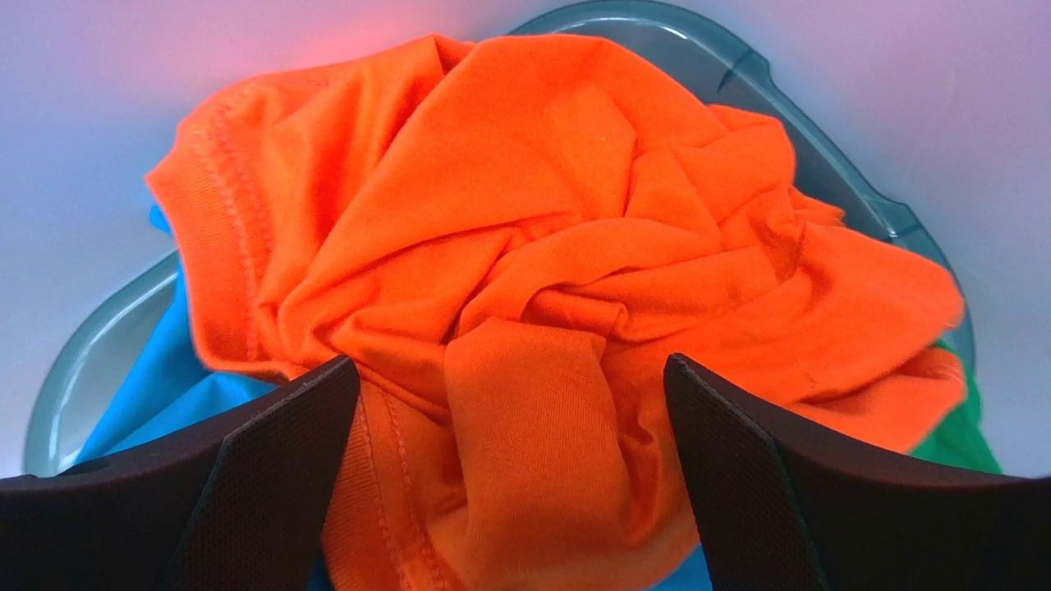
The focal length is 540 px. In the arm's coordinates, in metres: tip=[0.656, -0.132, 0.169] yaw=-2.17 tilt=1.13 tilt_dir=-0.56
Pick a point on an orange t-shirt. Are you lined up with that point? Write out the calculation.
Orange t-shirt: pixel (555, 234)
Where the gripper would land, going straight down: (508, 371)
Error right in the image ~ 0.014 m
Error up in the image ~ 0.040 m
Image right, in the arm's axes = (cos(yaw), sin(yaw)) = (cos(-2.17), sin(-2.17)) = (-0.564, -0.826)
Image up, in the arm's axes = (-sin(yaw), cos(yaw)) = (0.826, -0.564)
Move = error right * image right + error up * image up = 0.014 * (-0.564, -0.826) + 0.040 * (0.826, -0.564) = (0.025, -0.034) m
Goal = tip + move = (0.656, -0.132) + (0.025, -0.034) = (0.681, -0.166) m
Length of the move = sqrt(0.025**2 + (-0.034)**2) = 0.042 m
Lined up (within 0.02 m)? 0.042 >= 0.02, so no
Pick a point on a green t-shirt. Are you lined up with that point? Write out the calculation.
Green t-shirt: pixel (969, 437)
Where the gripper would land, going straight down: (508, 371)
Error right in the image ~ 0.150 m
Error up in the image ~ -0.019 m
Image right, in the arm's axes = (cos(yaw), sin(yaw)) = (cos(-2.17), sin(-2.17)) = (-0.564, -0.826)
Image up, in the arm's axes = (-sin(yaw), cos(yaw)) = (0.826, -0.564)
Move = error right * image right + error up * image up = 0.150 * (-0.564, -0.826) + (-0.019) * (0.826, -0.564) = (-0.100, -0.113) m
Goal = tip + move = (0.656, -0.132) + (-0.100, -0.113) = (0.556, -0.245) m
Length of the move = sqrt((-0.100)**2 + (-0.113)**2) = 0.151 m
Lined up (within 0.02 m)? 0.151 >= 0.02, so no
